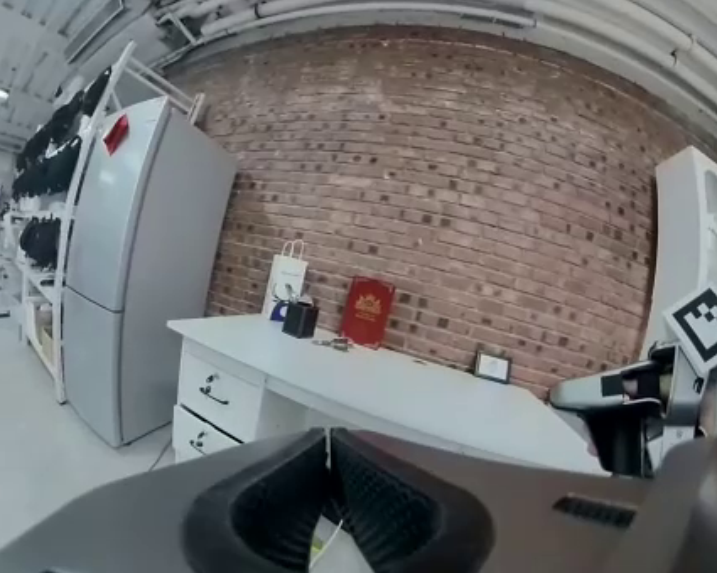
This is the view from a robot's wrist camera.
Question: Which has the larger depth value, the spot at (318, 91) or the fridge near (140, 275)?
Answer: spot at (318, 91)

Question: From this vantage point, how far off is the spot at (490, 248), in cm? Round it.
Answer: 102

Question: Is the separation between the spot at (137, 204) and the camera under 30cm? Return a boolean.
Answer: false

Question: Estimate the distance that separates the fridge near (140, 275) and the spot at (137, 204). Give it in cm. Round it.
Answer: 28

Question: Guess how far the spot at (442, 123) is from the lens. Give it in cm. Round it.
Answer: 108

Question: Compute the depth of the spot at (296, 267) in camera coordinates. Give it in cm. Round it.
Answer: 106

